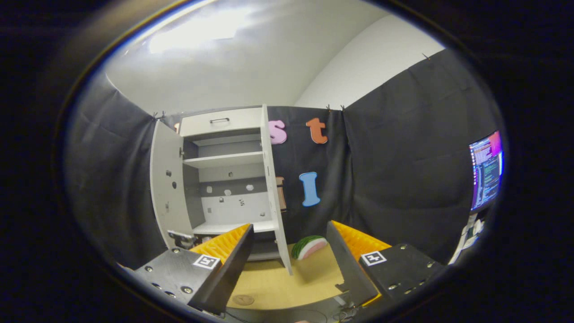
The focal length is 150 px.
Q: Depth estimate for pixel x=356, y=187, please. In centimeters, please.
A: 123.3 cm
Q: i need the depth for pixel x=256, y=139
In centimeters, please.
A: 99.5 cm
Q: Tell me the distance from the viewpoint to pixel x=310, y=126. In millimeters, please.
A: 1271 mm
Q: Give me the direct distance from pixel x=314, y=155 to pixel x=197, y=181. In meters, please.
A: 0.948 m
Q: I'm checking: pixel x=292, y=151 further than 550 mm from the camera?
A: yes
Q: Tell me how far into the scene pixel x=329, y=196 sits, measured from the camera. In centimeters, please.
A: 116.5 cm
